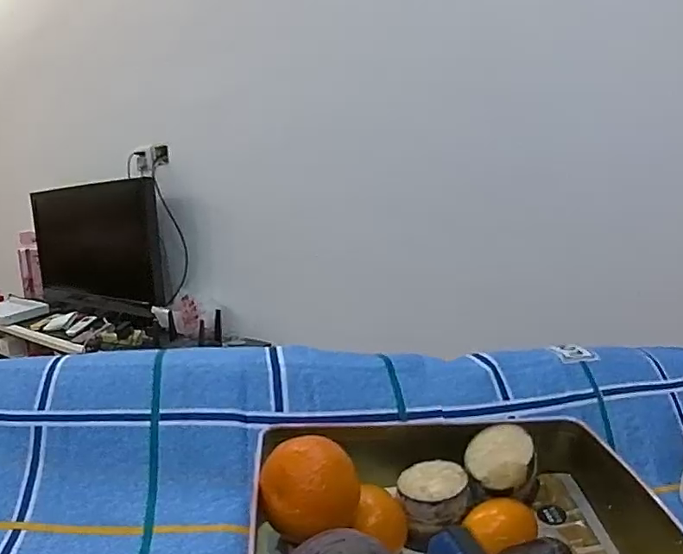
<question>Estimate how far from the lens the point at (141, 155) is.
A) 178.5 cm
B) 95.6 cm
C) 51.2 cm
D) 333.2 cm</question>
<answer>A) 178.5 cm</answer>
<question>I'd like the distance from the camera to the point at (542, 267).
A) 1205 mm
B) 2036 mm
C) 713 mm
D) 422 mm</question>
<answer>A) 1205 mm</answer>
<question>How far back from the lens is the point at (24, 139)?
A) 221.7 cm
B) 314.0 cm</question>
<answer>A) 221.7 cm</answer>
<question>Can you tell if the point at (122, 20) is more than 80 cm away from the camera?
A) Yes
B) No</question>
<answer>A) Yes</answer>
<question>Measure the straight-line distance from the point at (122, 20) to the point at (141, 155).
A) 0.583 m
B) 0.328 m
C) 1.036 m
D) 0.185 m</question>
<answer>A) 0.583 m</answer>
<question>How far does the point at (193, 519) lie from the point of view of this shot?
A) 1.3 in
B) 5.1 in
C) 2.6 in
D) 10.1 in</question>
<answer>D) 10.1 in</answer>
